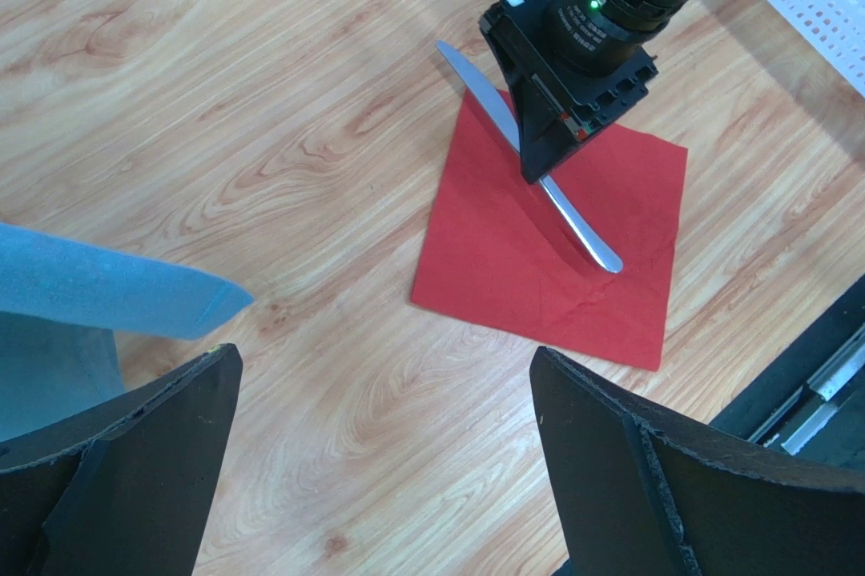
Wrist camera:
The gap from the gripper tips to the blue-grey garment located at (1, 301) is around 4.3 inches.
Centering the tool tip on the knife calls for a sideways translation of 3.3 inches to the right.
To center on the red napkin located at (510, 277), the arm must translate right.
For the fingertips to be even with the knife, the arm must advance 12.8 inches.
